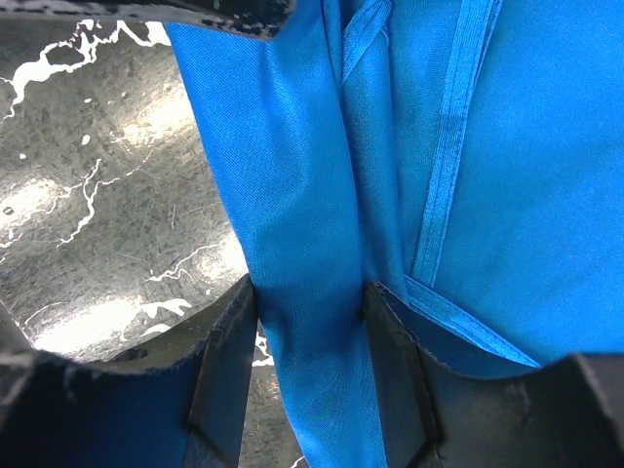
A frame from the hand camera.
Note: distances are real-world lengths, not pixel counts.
The distance separating the point at (319, 446) and the point at (454, 77) is roughly 5.8 inches.
The direct distance between the point at (128, 92) and the point at (484, 299) works out to 6.3 inches.
As the crow flies, the point at (606, 50) to the point at (164, 75) is 6.0 inches.
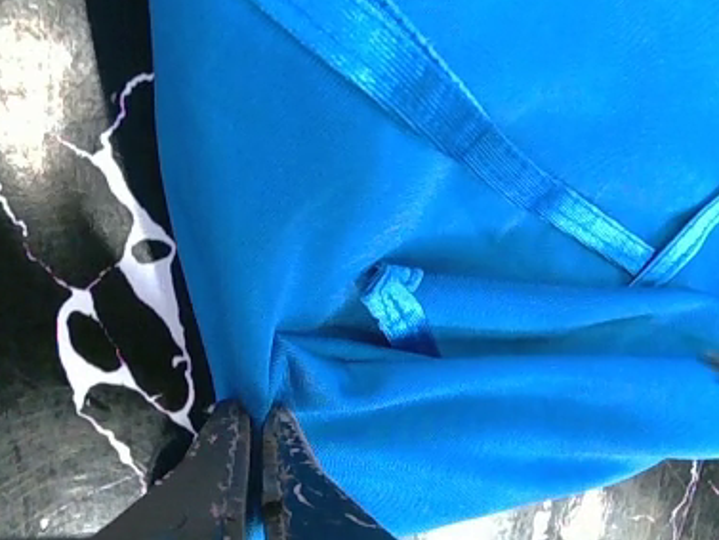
The distance separating the point at (143, 172) and the point at (672, 415) is roughly 6.5 inches.
The direct distance between the point at (0, 519) and the point at (666, 81) works out to 7.4 inches.
As the crow flies, the point at (206, 502) to the point at (393, 413) is 3.1 inches.
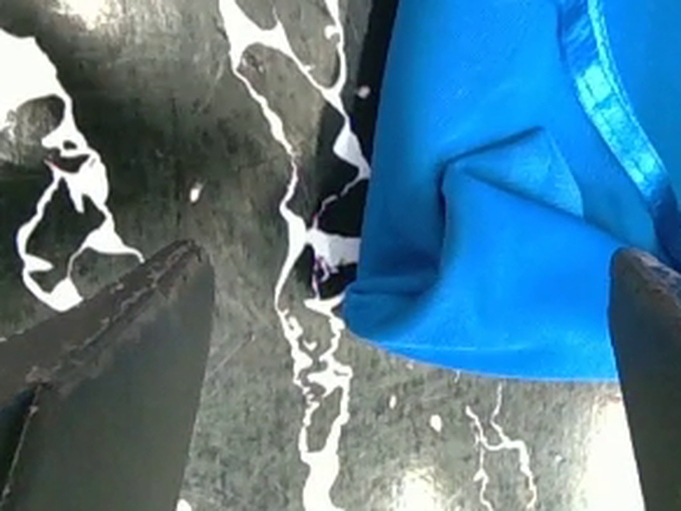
The distance separating the point at (124, 423) and the point at (378, 486) is roughly 4.7 inches.
The direct distance between the point at (413, 50) and the point at (395, 425) works out to 3.5 inches.
As the crow flies, the point at (129, 430) to the point at (232, 26) is 3.3 inches.
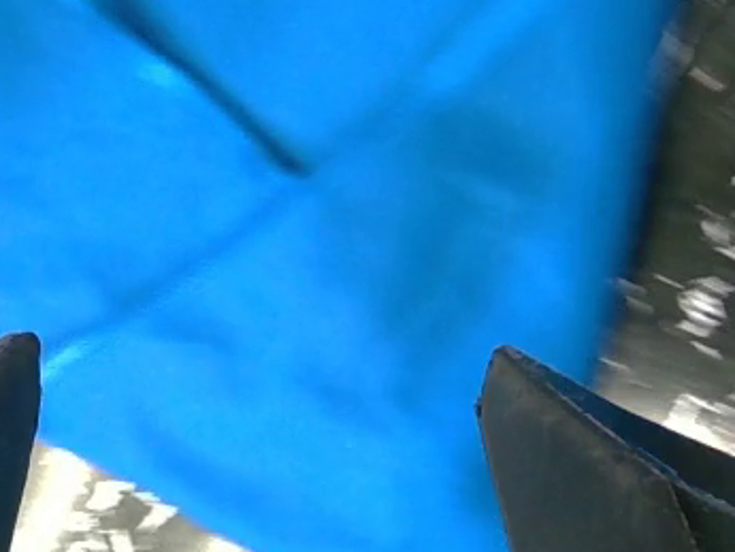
The distance separating the point at (218, 382) and the point at (561, 393) is roughly 6.8 inches.
The direct distance between the point at (354, 525) and the point at (401, 109) works out to 4.7 inches.
As the crow flies, the point at (346, 278) to the point at (267, 455) is 2.5 inches.
